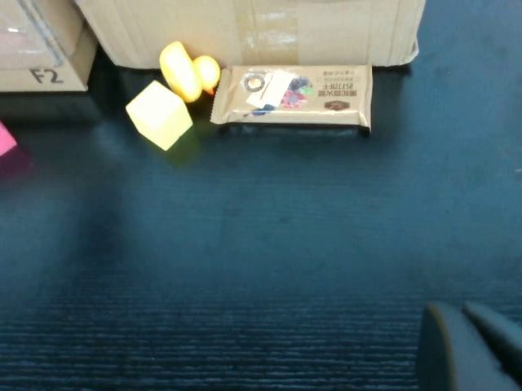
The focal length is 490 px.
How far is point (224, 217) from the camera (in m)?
0.398
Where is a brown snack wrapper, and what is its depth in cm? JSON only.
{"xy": [321, 95], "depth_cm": 42.1}
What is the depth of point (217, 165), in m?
0.422
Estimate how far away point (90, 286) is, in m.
0.382
